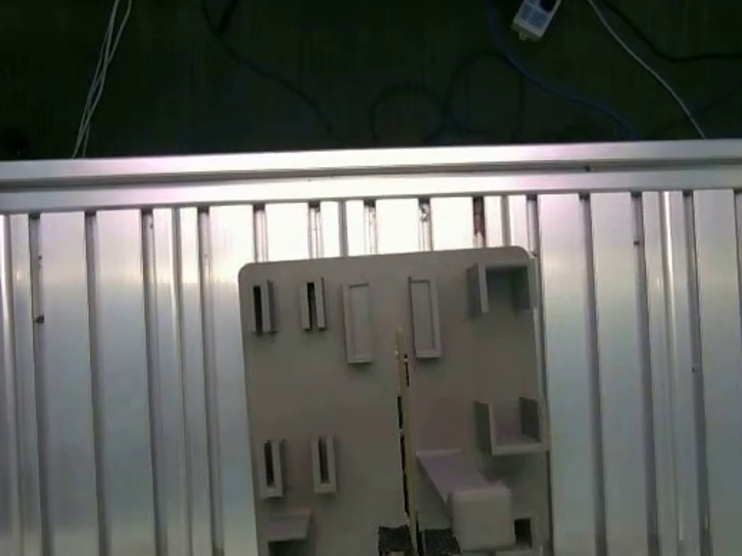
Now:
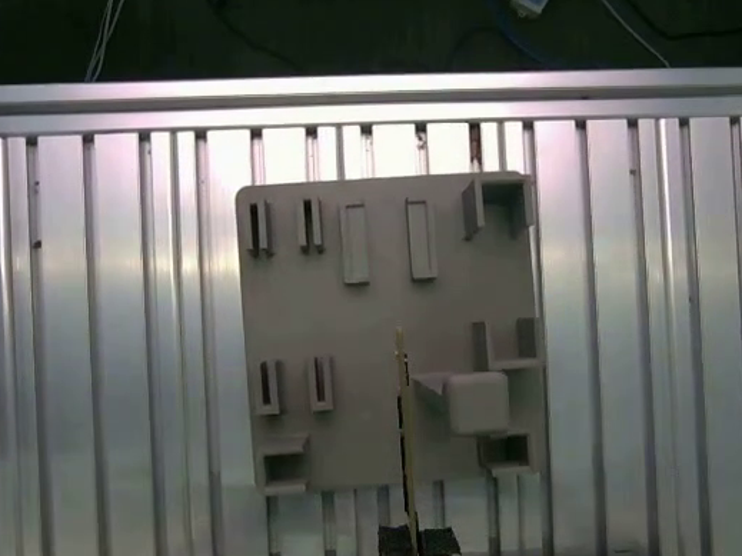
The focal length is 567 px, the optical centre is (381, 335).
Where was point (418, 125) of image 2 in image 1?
[421, 198]
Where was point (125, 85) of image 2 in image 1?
[127, 160]
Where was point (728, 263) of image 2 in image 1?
[731, 335]
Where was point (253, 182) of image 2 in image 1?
[256, 257]
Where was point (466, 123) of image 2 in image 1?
[470, 197]
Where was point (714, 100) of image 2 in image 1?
[717, 172]
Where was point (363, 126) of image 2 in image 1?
[367, 200]
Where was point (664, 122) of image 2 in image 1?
[667, 194]
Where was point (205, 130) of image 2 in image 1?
[207, 205]
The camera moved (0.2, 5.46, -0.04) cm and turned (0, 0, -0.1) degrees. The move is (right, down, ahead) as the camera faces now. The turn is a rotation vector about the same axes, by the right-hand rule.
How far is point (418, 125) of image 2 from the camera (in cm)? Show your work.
Same point in image 1: (421, 198)
Lens distortion: small
Without the rotation = (421, 198) rotated by (0, 0, 0.1) degrees = (421, 198)
Shift in y = 198 - 125 = 73 px
Pixels from centre = 198 - 335 = -137 px
Depth = (focal length · move down - pixels from centre · move ahead) / shift = (567 · 5.46 - (-137) · (-0.04)) / 73 = (3095.82 - 5.48) / 73 = 3090.34 / 73 = 42.3 cm
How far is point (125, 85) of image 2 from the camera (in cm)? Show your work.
Same point in image 1: (127, 160)
Lens distortion: small
Without the rotation = (127, 160) rotated by (0, 0, 0.1) degrees = (127, 160)
Shift in y = 160 - 85 = 75 px
Pixels from centre = 160 - 335 = -175 px
Depth = (focal length · move down - pixels from centre · move ahead) / shift = (567 · 5.46 - (-175) · (-0.04)) / 75 = (3095.82 - 7) / 75 = 3088.82 / 75 = 41.2 cm
